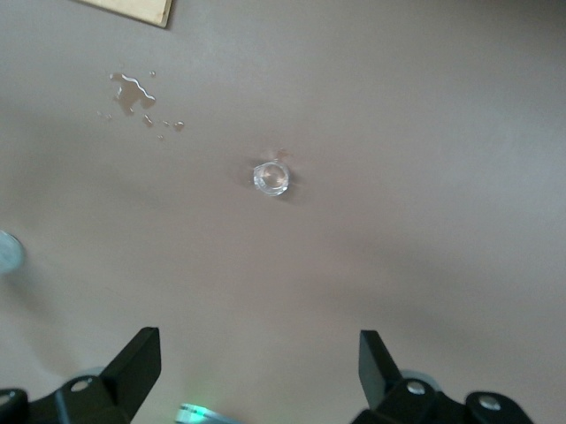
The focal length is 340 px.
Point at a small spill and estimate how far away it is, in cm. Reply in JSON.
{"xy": [130, 92], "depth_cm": 53.4}
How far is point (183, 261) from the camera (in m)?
0.60
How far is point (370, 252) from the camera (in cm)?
56.2
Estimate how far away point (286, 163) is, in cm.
54.0
